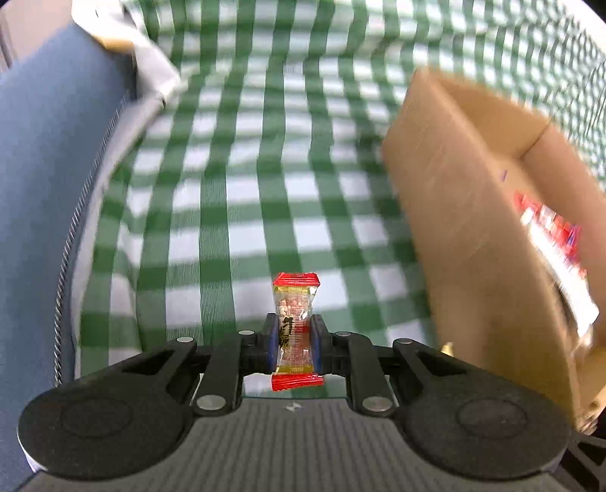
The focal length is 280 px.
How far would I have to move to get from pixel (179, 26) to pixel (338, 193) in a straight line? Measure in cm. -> Roughly 37.4 cm
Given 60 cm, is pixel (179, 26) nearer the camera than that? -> Yep
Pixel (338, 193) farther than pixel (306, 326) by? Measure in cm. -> Roughly 15.5 cm
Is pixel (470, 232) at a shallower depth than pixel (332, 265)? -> Yep
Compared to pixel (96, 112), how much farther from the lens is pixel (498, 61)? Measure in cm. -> Roughly 17.3 cm
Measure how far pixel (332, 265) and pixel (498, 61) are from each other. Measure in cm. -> Roughly 64.4 cm
